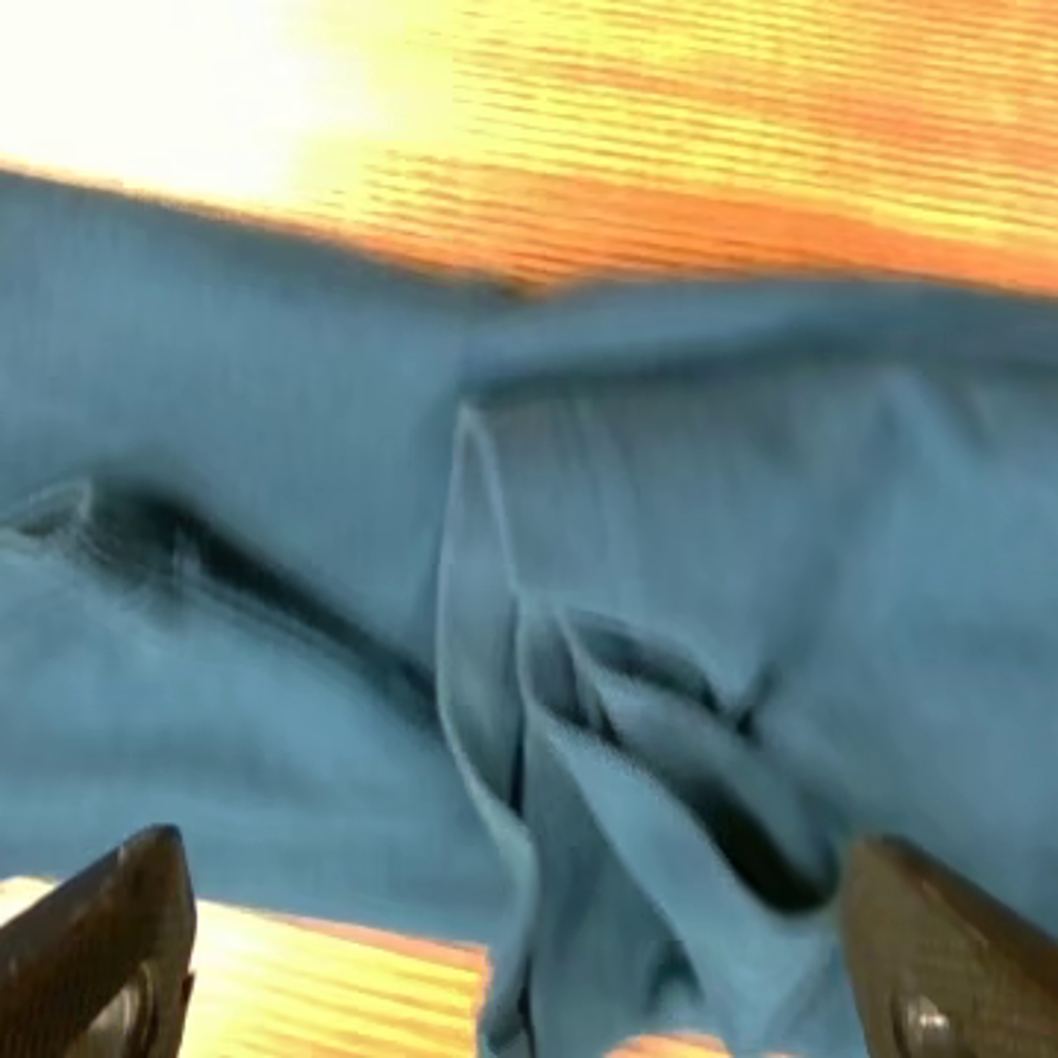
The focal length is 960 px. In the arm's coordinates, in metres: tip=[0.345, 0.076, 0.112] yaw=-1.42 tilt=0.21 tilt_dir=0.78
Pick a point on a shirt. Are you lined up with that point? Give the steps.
Shirt: pixel (139, 592)
Where the gripper would land: (608, 553)
Gap right in the image ≈ -0.107 m
Gap up in the image ≈ -0.013 m
Image right, in the arm's axes = (cos(yaw), sin(yaw)) = (cos(-1.42), sin(-1.42)) = (0.150, -0.989)
Image up, in the arm's axes = (-sin(yaw), cos(yaw)) = (0.989, 0.150)
Move = gap right × image right + gap up × image up = -0.107 × (0.150, -0.989) + (-0.013) × (0.989, 0.150) = (-0.029, 0.104) m
Target = tip + move = (0.345, 0.076) + (-0.029, 0.104) = (0.316, 0.180) m
Length of the move = √((-0.029)² + 0.104²) = 0.108 m
Lined up (within 0.02 m)? 0.108 ≥ 0.02, so no
